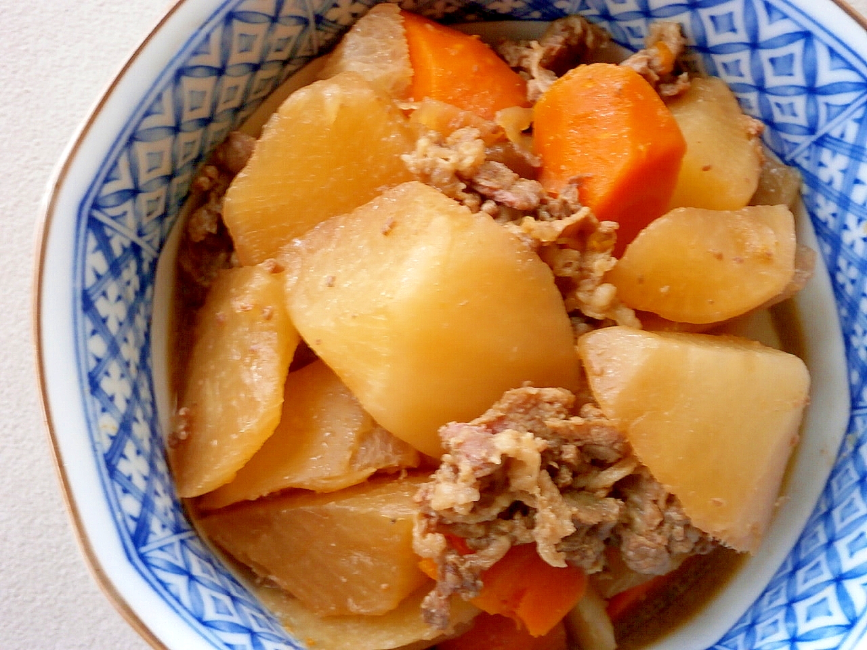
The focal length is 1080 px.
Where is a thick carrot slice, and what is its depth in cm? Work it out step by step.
Position in the image: (609, 145)
Edges: (569, 72), (652, 219)
Apparent size = sqrt((652 - 569)^2 + (219 - 72)^2) = 169 px
Actual size ≈ 3.3 cm
Depth = focal length * actual size / apparent size = 1080 * 3.3 / 169 = 21.1 cm
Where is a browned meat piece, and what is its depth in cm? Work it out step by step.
Position in the image: (541, 495)
Edges: (418, 501), (671, 495)
Apparent size = sqrt((671 - 418)^2 + (501 - 495)^2) = 253 px
Actual size ≈ 4.5 cm
Depth = focal length * actual size / apparent size = 1080 * 4.5 / 253 = 19.2 cm
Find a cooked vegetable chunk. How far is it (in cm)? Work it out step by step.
Position in the image: (428, 312)
Edges: (288, 252), (576, 372)
Apparent size = sqrt((576 - 288)^2 + (372 - 252)^2) = 312 px
Actual size ≈ 5.7 cm
Depth = focal length * actual size / apparent size = 1080 * 5.7 / 312 = 19.7 cm
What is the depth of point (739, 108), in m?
0.227
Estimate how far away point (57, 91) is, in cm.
26.2
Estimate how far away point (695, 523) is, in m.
0.197
